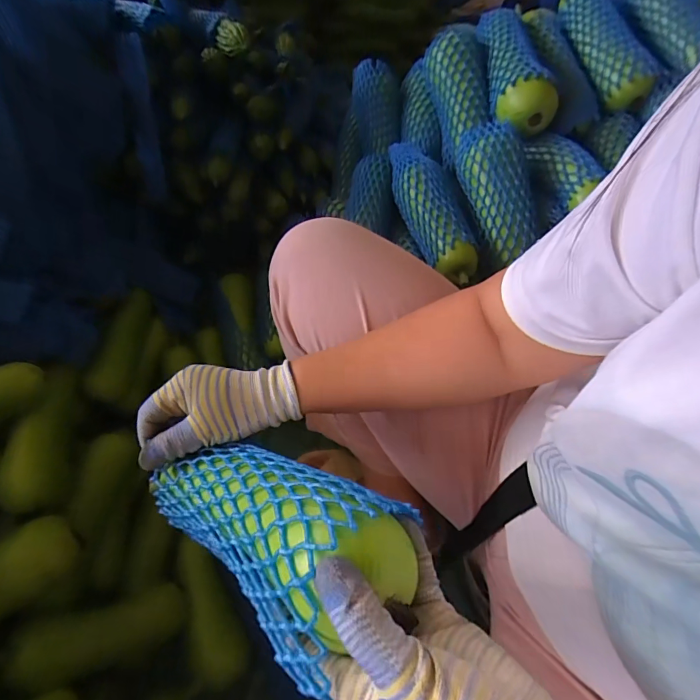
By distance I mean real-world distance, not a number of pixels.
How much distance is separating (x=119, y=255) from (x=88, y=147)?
0.504 ft

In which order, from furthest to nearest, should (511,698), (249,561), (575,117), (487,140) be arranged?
(575,117)
(487,140)
(249,561)
(511,698)

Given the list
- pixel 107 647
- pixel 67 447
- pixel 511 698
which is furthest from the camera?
pixel 67 447

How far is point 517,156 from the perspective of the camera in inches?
21.87

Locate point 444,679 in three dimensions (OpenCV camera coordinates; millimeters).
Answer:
(38, 136, 176)

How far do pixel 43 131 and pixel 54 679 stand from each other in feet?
2.083

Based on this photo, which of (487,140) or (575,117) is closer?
(487,140)

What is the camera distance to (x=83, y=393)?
54.1 cm

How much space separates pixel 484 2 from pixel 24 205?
5.677 feet

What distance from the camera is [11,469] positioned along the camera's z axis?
0.426 meters

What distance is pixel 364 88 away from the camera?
2.315ft

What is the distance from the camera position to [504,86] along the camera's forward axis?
59.1 cm

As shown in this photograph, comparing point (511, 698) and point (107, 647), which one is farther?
point (107, 647)

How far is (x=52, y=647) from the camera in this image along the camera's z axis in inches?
16.06

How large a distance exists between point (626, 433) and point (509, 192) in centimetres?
43.2

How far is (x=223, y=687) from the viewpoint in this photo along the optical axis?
472 millimetres

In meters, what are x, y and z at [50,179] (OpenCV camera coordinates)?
(-0.404, -0.229, 0.528)

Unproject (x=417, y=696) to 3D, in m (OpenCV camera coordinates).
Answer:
(0.027, 0.141, 0.173)

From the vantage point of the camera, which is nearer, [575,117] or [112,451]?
[112,451]

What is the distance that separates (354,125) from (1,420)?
0.698 metres

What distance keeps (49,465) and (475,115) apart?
2.397 feet

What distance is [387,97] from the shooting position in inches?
27.47

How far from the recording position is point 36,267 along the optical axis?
0.520 m
